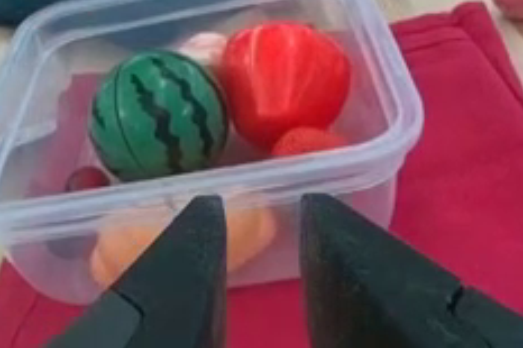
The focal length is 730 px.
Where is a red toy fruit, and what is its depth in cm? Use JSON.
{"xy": [283, 61], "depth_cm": 31.9}
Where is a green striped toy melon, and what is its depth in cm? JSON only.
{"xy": [158, 106], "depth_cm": 30.3}
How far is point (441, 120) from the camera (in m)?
0.330
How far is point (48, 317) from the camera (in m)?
0.274
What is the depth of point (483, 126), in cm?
31.7
